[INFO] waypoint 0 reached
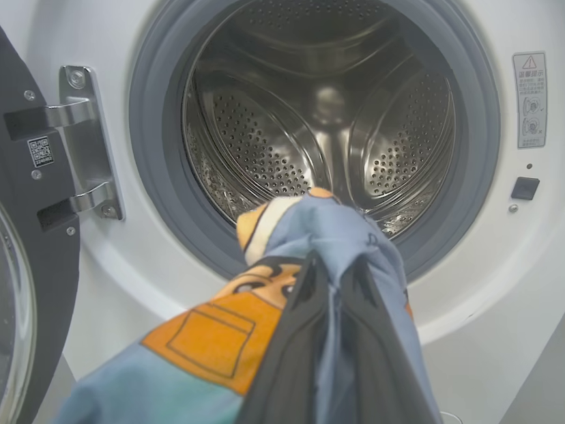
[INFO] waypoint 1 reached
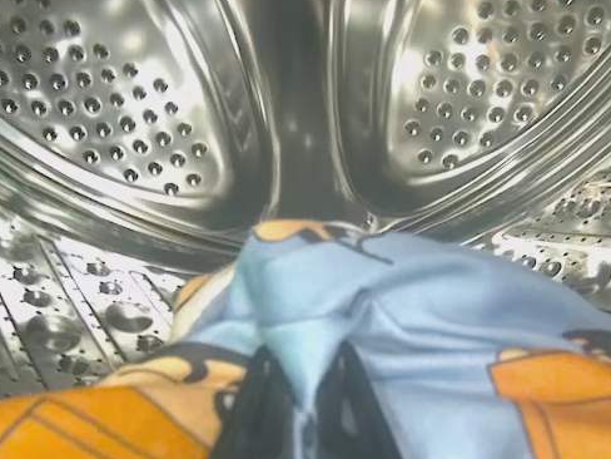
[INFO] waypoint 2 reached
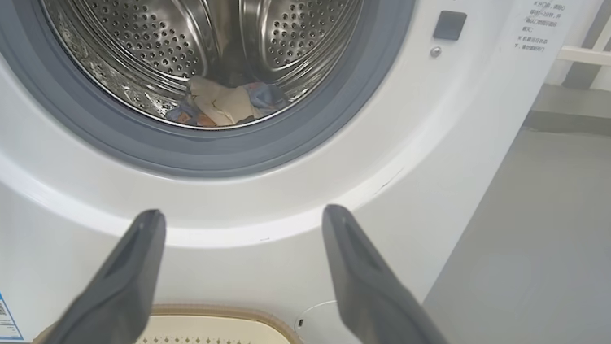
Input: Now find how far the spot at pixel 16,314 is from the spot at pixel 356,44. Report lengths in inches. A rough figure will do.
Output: 18 in
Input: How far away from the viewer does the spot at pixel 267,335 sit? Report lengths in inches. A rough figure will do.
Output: 18 in
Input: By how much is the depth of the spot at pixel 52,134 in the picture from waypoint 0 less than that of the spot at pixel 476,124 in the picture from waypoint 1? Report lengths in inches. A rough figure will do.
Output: 4 in
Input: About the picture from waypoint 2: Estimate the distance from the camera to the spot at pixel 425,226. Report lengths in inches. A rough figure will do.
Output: 18 in
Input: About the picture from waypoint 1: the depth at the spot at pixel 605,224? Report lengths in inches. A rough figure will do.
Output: 13 in
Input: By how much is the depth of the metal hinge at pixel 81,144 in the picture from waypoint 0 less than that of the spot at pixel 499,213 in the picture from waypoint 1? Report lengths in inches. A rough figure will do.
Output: 3 in
